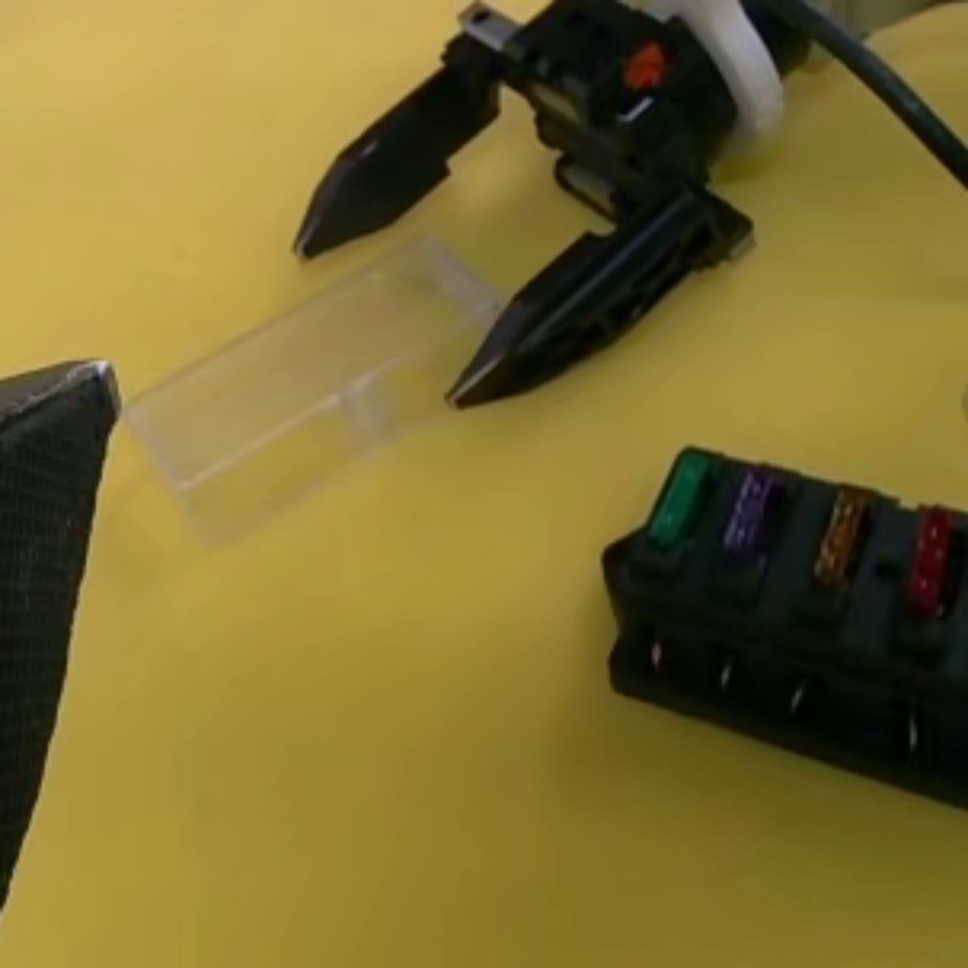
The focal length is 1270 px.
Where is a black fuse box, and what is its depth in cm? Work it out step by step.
Location: (841, 624)
Endpoints: (840, 764), (924, 509)
Apparent span = √((924 − 840)² + (764 − 509)²) = 268 px
Actual span ≈ 4.7 cm
Depth = focal length × actual span ÷ apparent span = 1270 × 4.7 ÷ 268 = 22.3 cm
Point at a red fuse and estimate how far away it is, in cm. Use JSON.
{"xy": [931, 531], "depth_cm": 22.0}
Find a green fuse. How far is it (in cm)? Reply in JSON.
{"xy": [675, 506], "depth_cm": 23.8}
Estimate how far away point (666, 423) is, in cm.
29.5
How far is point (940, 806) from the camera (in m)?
0.220
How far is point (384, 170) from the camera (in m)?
0.358
